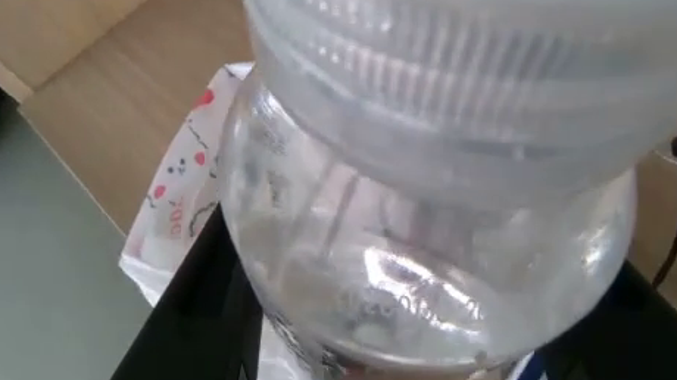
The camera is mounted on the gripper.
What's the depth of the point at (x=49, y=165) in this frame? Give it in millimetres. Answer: 1498 mm
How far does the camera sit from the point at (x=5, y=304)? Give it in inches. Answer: 50.6 in
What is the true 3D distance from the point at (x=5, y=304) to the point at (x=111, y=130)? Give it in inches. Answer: 41.6 in
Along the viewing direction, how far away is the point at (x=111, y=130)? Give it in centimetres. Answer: 53.0 cm
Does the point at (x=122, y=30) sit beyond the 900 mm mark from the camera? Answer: No
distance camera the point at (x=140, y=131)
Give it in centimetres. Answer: 52.0 cm
